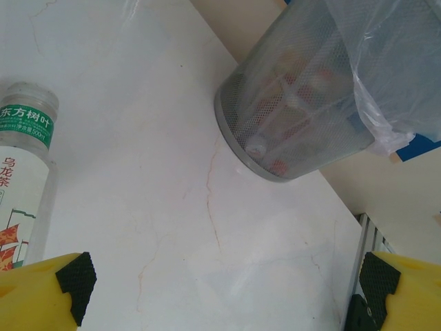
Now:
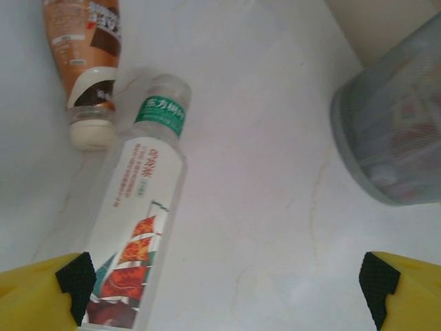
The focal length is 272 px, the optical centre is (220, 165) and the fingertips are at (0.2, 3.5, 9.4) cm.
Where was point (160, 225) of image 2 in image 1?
[27, 233]
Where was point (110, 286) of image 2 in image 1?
out of view
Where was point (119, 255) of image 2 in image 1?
out of view
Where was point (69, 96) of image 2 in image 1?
out of view
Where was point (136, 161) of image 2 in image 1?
out of view
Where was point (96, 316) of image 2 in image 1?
out of view
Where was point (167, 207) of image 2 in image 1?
[33, 214]
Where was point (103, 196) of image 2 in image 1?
out of view
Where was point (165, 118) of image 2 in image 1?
[25, 126]
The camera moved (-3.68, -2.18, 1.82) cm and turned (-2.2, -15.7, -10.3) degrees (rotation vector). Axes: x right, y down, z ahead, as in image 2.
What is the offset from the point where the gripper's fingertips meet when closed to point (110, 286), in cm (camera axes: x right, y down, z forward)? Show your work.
In image 1: out of view, so can't triangulate
Depth by eye ≈ 14.7 cm
Right of the camera ≈ -6.1 cm
Down from the camera ≈ 6.6 cm
From the fingertips = (right, down, depth) − fingertips = (-6.1, 6.6, 14.7) − (0.2, 3.5, 9.4) = (-6.3, 3.1, 5.3) cm
Would closing now pinch that exact spot? no
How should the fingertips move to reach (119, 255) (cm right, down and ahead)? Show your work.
In image 1: out of view, so can't triangulate
Depth by eye ≈ 15.5 cm
Right of the camera = (x − centre x) × depth ÷ focal length = (119 − 220) × 15.5 ÷ 272 = -5.8 cm
Down from the camera = (y − centre y) × depth ÷ focal length = (255 − 165) × 15.5 ÷ 272 = 5.1 cm
From the fingertips = (right, down, depth) − fingertips = (-5.8, 5.1, 15.5) − (0.2, 3.5, 9.4) = (-6.0, 1.6, 6.1) cm
Would closing now pinch that exact spot? no
